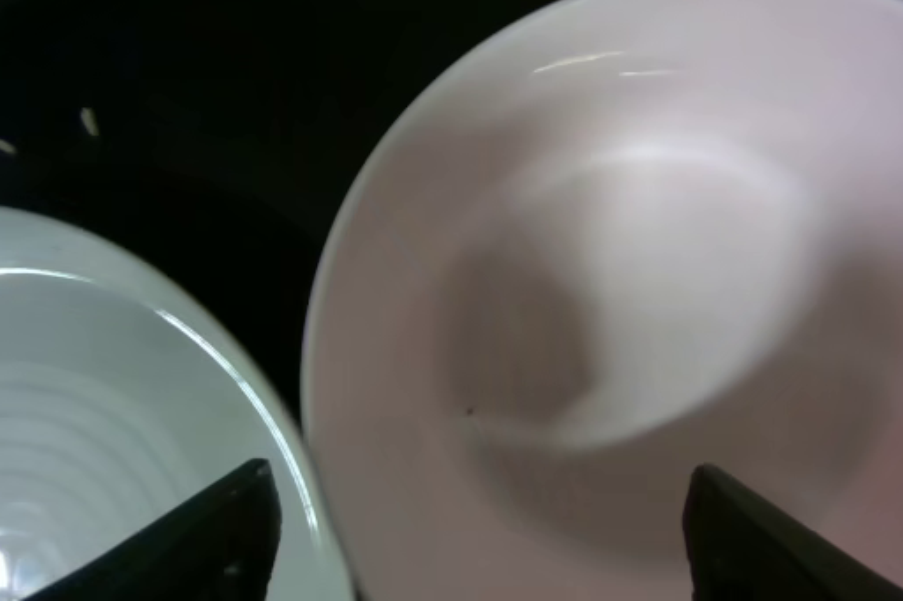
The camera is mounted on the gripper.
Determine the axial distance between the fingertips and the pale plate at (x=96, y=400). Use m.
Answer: ~0.040 m.
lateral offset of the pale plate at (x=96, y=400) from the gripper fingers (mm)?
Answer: Left 91 mm.
